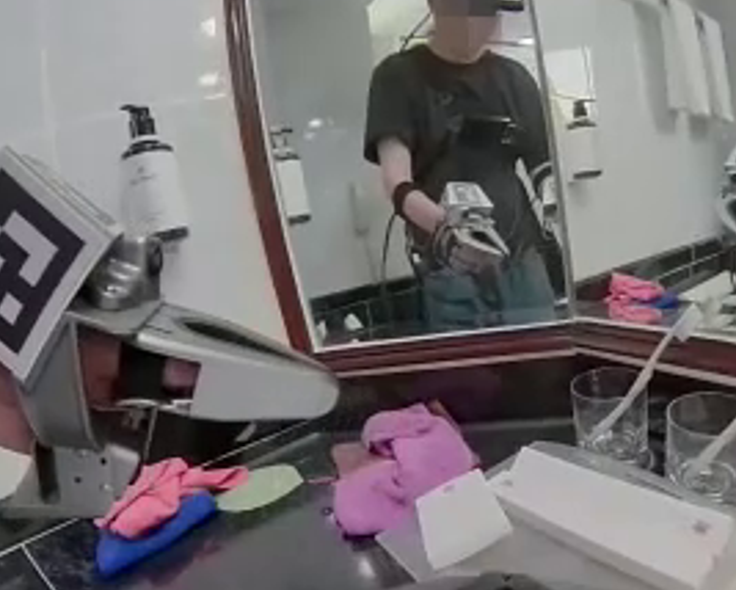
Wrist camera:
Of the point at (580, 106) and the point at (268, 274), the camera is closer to the point at (268, 274).
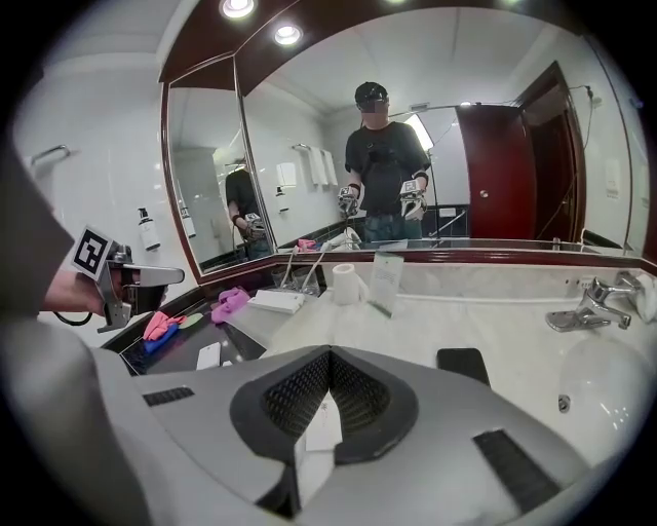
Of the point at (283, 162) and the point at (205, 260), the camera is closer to the point at (283, 162).
